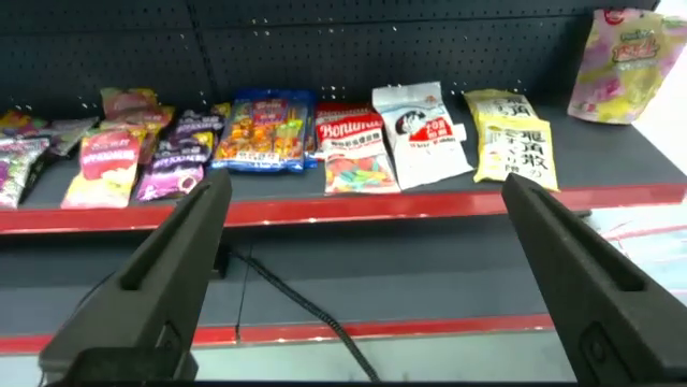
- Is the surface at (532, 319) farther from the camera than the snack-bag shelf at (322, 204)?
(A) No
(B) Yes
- B
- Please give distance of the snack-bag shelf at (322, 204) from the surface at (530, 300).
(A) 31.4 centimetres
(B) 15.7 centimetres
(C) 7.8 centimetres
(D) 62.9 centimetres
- D
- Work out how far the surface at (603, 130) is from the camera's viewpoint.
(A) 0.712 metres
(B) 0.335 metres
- A
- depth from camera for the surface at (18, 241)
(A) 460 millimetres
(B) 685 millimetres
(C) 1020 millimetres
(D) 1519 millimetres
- C
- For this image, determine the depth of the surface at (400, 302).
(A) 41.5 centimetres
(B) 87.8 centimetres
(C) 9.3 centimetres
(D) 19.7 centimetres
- B
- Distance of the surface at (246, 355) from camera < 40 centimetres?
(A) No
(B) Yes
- A
